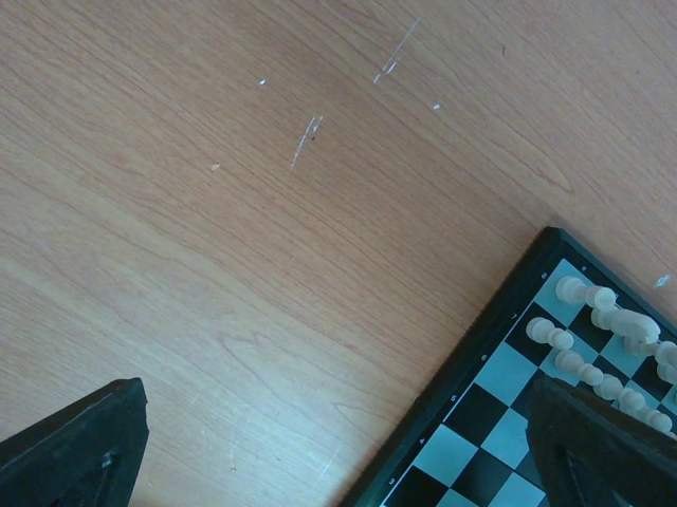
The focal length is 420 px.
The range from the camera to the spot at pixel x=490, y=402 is 26.2cm.
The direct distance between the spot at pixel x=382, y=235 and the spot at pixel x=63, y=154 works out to 18.3cm.
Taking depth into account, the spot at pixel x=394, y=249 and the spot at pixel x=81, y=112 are 19.1cm apart.
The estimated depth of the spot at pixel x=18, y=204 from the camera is 22.0cm.
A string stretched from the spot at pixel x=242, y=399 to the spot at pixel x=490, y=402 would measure 15.6cm.
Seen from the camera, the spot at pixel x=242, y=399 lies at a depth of 25.2cm.
